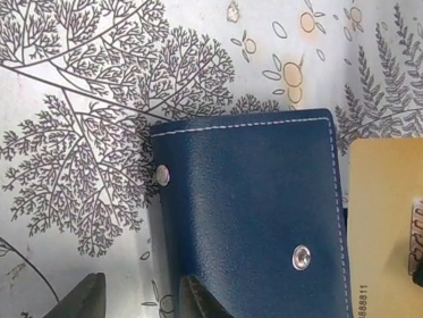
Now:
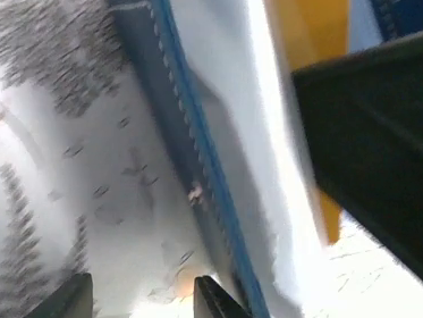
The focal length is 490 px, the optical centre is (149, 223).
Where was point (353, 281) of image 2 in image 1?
out of view
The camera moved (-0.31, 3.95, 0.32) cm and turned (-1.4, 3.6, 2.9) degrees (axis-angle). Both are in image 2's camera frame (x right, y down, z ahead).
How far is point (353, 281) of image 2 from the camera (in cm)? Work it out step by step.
In image 1: out of view, so can't triangulate
Depth ≈ 24.2 cm
